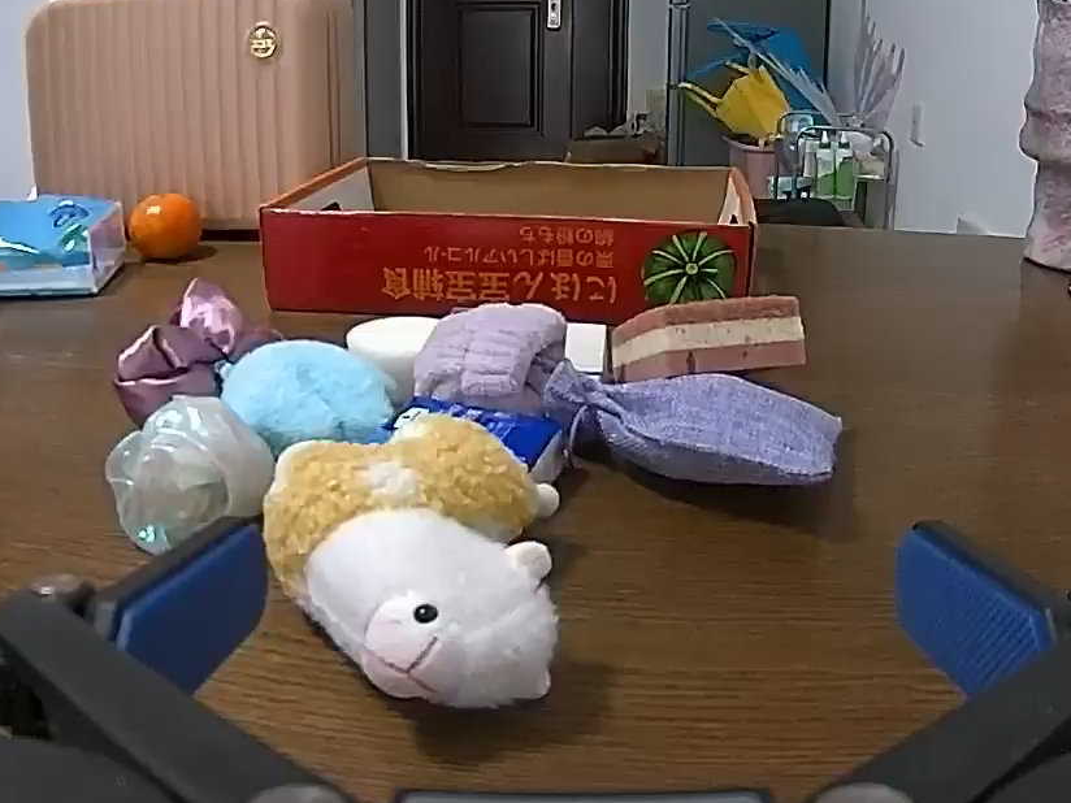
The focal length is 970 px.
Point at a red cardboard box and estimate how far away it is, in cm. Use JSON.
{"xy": [508, 241], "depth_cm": 60.9}
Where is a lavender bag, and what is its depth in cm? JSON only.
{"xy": [712, 432], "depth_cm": 38.5}
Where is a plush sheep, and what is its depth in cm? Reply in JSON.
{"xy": [412, 571], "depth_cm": 26.8}
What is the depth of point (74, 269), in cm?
65.4
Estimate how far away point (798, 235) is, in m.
0.873
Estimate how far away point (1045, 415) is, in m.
0.489
